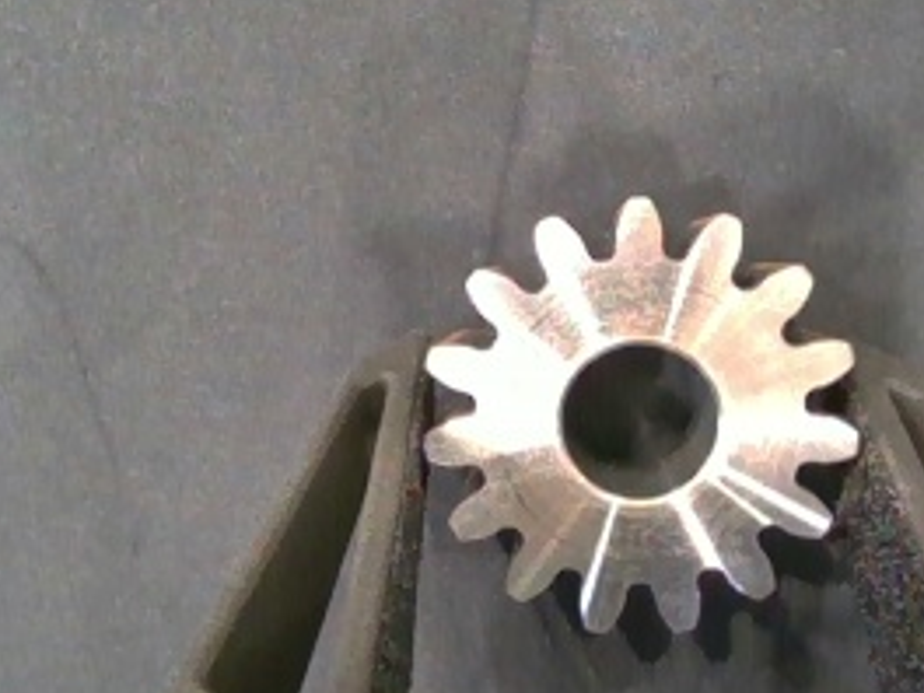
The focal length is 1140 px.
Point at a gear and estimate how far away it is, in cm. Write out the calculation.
Location: (638, 435)
Opposite edges: (631, 201), (645, 582)
Apparent size = sqrt((645 - 631)**2 + (582 - 201)**2) = 381 px
Real size ~ 3.9 cm
Depth = focal length * real size / apparent size = 1140 * 3.9 / 381 = 11.7 cm
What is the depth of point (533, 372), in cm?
11.7
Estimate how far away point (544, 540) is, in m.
0.12
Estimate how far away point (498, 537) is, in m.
0.14
